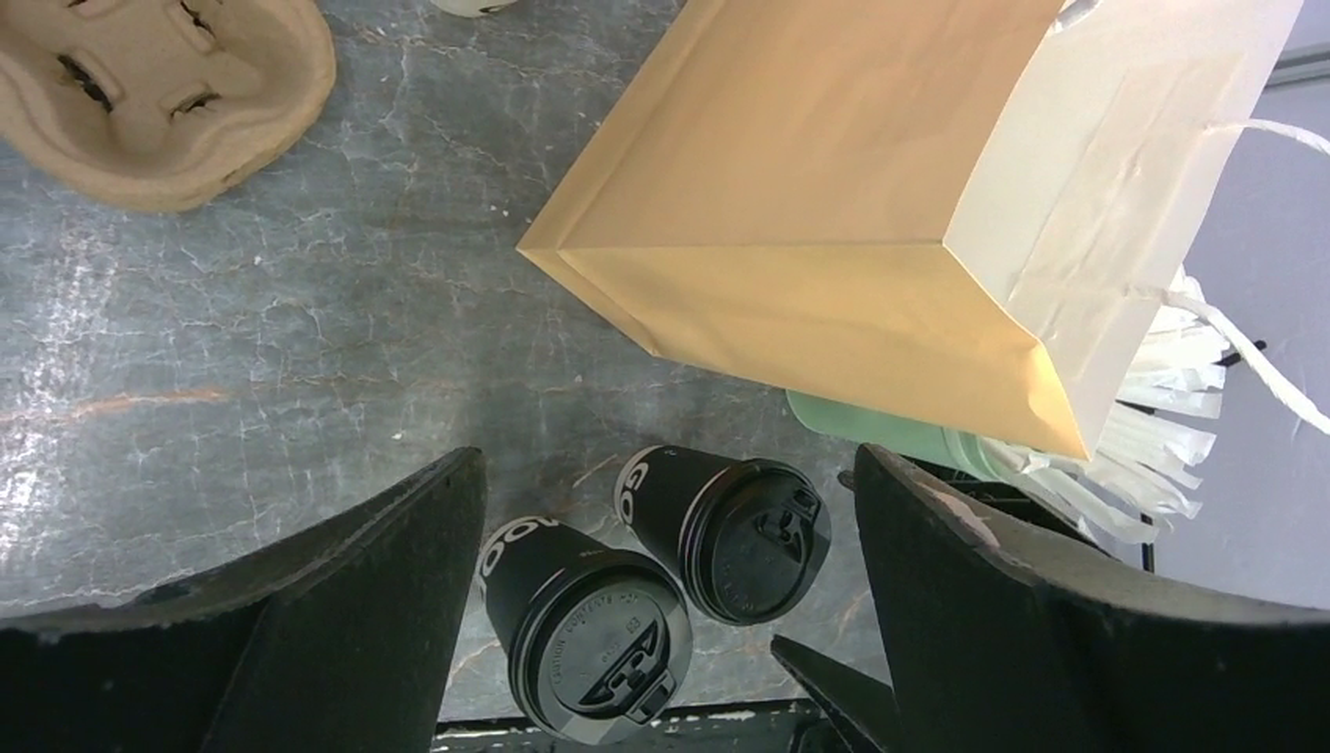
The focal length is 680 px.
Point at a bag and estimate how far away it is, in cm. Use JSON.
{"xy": [874, 210], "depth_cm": 17.6}
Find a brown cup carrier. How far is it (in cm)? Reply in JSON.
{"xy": [163, 93], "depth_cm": 25.9}
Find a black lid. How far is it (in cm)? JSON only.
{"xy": [607, 654], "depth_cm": 30.7}
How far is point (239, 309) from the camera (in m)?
0.310
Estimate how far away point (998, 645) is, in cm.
8.3
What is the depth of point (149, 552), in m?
0.304
